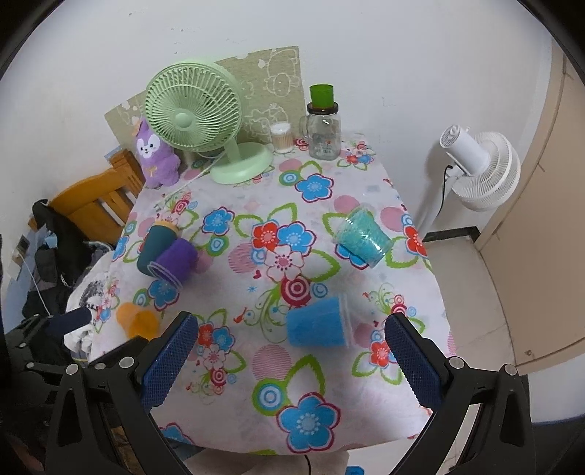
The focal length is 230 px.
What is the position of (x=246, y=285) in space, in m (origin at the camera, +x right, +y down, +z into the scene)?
(-0.074, 0.061, 0.372)

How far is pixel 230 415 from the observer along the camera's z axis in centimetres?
25.6

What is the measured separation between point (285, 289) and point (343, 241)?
0.121 metres

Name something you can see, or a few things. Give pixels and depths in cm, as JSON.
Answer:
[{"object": "floral table", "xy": [322, 420], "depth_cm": 24.1}]

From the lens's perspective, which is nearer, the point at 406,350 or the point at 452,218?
the point at 406,350

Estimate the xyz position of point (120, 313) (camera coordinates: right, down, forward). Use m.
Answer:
(-0.309, 0.116, 0.311)

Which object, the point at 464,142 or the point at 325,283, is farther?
the point at 464,142

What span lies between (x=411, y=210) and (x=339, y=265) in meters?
0.744

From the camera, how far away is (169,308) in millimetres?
366

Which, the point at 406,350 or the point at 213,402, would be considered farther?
the point at 213,402

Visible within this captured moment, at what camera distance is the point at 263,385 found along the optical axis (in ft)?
0.918

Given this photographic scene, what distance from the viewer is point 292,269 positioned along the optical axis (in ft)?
1.243

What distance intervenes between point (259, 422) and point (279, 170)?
524 mm

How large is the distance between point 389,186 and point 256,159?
337 millimetres

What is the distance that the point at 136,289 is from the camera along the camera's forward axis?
40.0cm

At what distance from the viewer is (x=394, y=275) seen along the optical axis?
343mm

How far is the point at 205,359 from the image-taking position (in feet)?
1.016

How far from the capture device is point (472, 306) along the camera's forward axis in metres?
0.926
